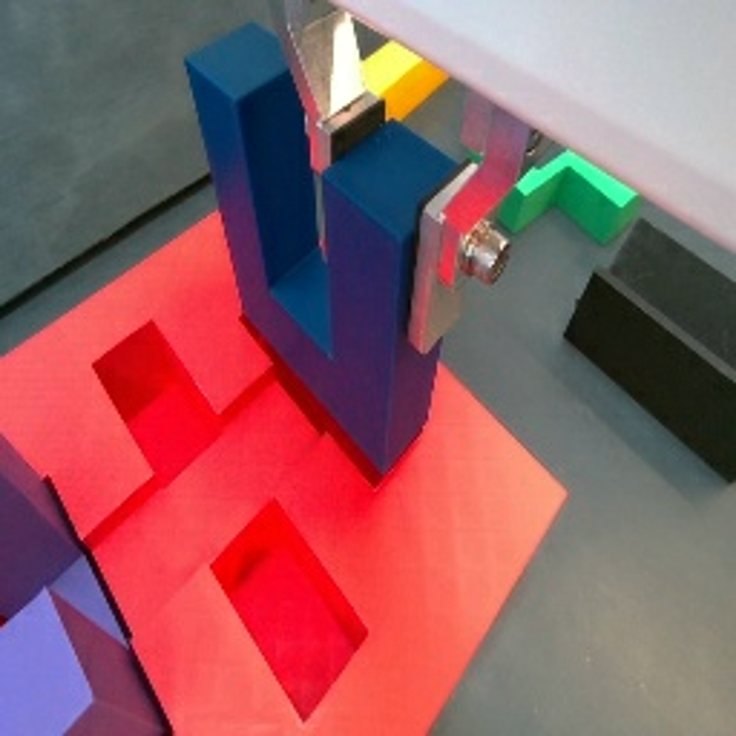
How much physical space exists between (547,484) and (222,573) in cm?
15.3

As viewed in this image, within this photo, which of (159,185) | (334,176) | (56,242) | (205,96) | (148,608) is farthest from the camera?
(159,185)

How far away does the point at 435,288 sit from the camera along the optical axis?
4.94 inches

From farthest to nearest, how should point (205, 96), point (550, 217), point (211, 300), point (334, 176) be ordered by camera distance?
point (550, 217) → point (211, 300) → point (205, 96) → point (334, 176)

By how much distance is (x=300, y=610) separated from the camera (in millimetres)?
219

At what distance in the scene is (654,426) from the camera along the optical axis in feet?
0.945

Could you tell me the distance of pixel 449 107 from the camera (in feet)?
1.475

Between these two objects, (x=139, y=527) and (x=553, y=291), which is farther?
(x=553, y=291)

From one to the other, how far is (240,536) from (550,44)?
0.184 m

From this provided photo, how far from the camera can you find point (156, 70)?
0.345 m

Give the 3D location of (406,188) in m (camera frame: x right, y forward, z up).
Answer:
(0.013, 0.123, 0.038)

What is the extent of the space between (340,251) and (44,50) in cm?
30.2

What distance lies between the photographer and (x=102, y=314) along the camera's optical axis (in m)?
0.239

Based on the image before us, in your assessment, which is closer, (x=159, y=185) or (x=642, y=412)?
(x=642, y=412)

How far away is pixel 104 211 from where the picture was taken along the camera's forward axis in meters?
0.330

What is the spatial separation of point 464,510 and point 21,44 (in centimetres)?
35.8

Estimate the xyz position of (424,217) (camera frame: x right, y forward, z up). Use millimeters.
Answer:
(16, 113, 29)

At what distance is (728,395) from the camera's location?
0.822 feet

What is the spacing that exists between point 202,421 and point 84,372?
0.062 m

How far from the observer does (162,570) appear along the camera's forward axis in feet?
0.627

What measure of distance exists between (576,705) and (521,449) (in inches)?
3.79

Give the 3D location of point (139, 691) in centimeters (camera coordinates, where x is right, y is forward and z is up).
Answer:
(-7.8, 15.8, -8.5)

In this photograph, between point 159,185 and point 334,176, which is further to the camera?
point 159,185
